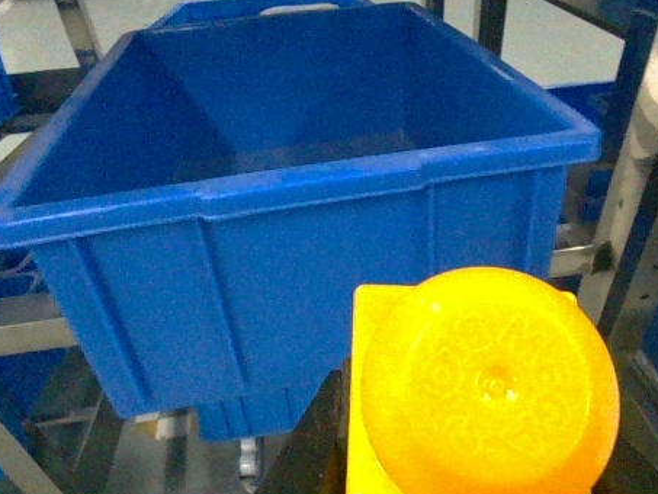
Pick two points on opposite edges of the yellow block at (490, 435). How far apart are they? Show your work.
True size: about 3.1 cm
Endpoints: (350, 429), (615, 441)
Size in the image = sqrt((615 - 350)^2 + (441 - 429)^2) = 265 px
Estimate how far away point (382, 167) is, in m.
0.331
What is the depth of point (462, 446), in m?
0.062
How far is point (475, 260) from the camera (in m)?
0.393
